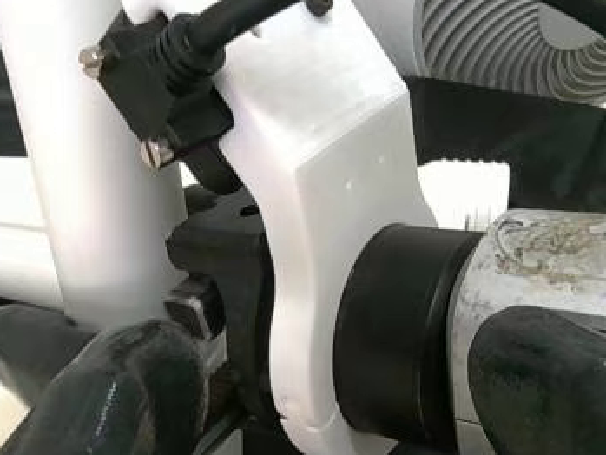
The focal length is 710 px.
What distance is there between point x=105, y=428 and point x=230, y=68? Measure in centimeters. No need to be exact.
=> Best guess: 7 centimeters.
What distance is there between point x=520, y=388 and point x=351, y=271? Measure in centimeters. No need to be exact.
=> Best guess: 5 centimeters.
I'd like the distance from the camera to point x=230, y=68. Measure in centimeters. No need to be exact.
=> It's about 12 centimeters away.
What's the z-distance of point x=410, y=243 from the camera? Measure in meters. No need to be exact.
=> I'd estimate 0.13 meters.
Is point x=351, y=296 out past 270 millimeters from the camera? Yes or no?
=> No
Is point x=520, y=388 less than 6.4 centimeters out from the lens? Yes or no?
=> No
